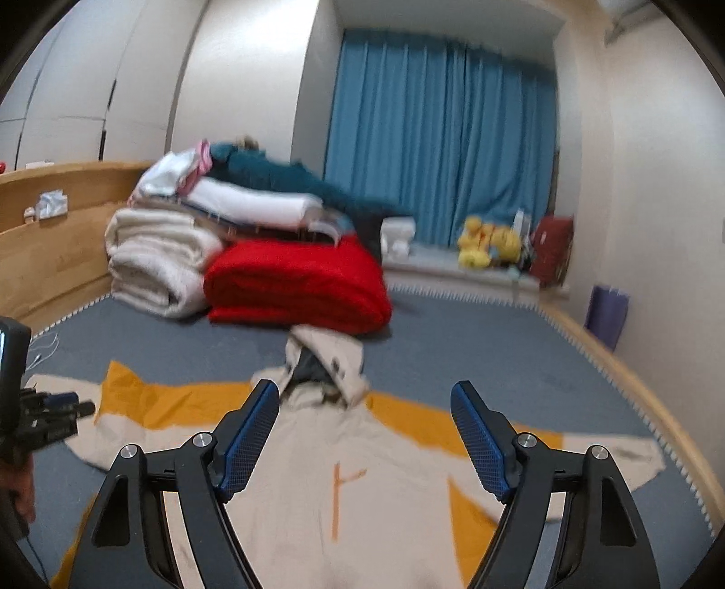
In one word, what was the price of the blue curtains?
Unknown
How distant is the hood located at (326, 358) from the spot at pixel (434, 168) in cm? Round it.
Close to 160 cm.
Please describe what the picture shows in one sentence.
The picture shows a hooded beige and orange garment spread out on a grey-blue surface in front of black gripper fingers, with a pile of folded bedding, blue curtains and a yellow plush toy in the background.
